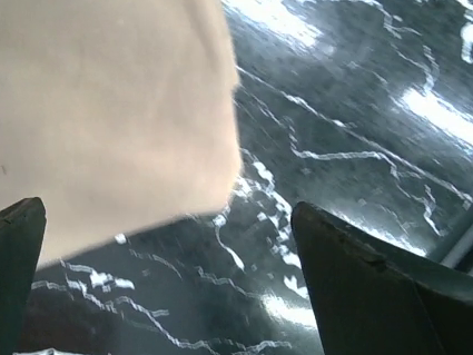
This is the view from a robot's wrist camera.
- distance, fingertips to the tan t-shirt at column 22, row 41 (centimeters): 8.8
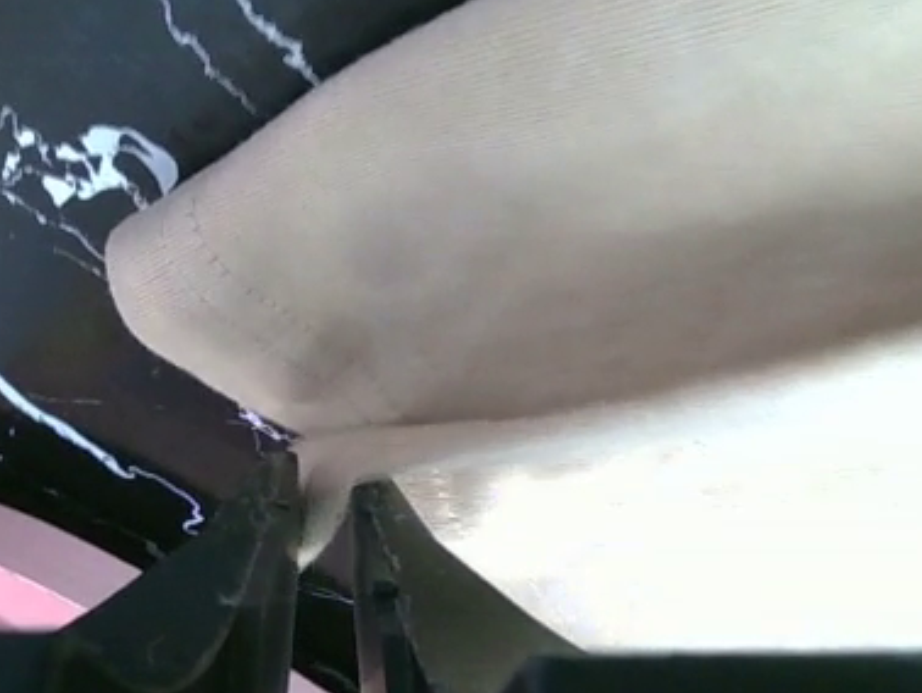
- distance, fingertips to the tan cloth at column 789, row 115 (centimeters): 8.4
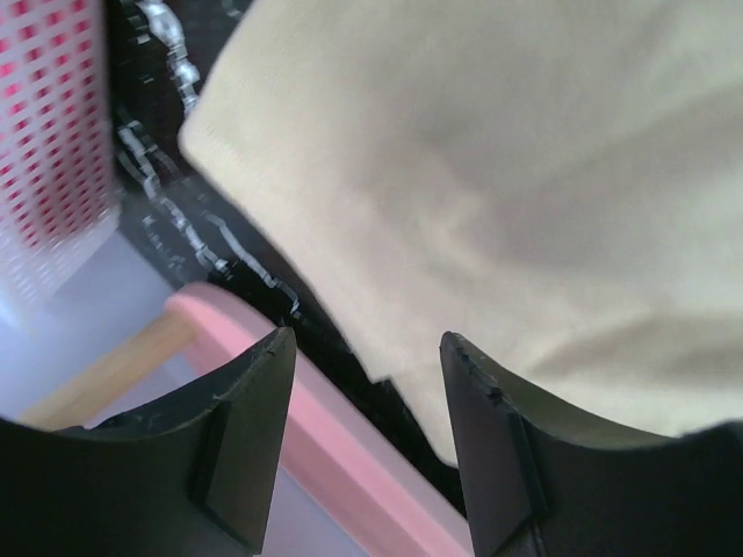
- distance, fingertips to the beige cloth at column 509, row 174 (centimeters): 7.0
